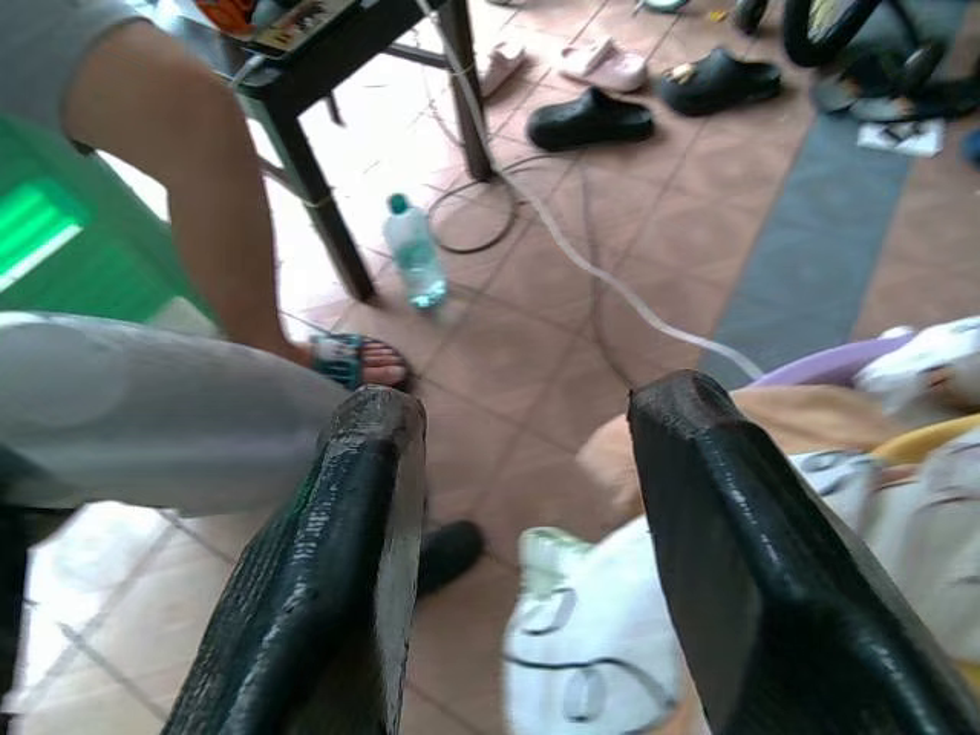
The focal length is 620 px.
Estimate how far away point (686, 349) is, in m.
0.905
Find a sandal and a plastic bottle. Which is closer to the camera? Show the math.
Sandal: at (720, 83), depth ≈ 113.3 cm
Plastic bottle: at (409, 238), depth ≈ 93.8 cm
Comparison: 93.8 < 113.3
Closer: plastic bottle
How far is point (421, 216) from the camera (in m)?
0.947
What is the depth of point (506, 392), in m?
0.926
